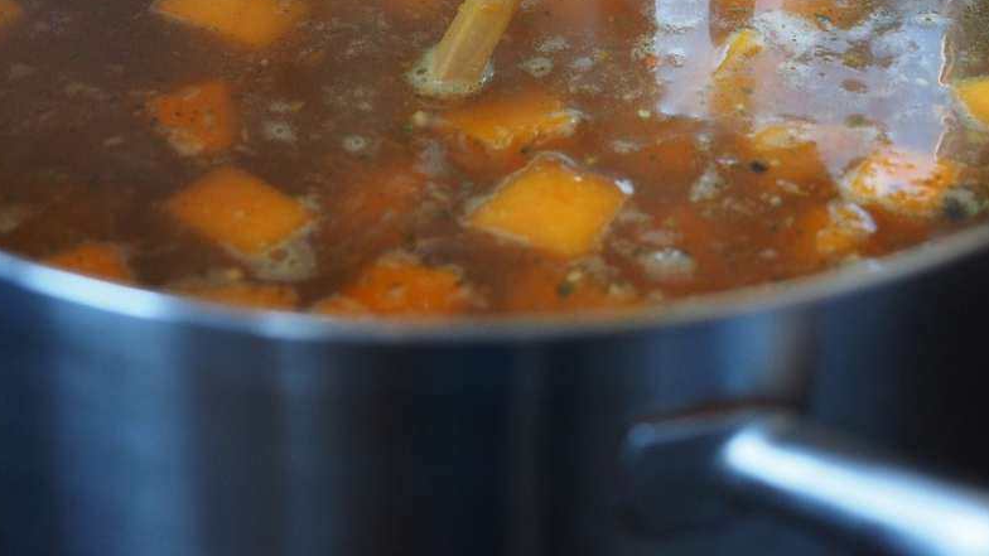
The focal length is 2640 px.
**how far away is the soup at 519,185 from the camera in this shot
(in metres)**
0.553 m

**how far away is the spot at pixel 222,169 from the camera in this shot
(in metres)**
0.563 m

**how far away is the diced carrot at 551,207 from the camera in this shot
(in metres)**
0.546 m

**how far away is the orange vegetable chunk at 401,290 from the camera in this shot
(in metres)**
0.526 m

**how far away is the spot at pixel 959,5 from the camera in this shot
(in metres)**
0.627 m

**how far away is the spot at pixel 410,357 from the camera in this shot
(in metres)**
0.388 m

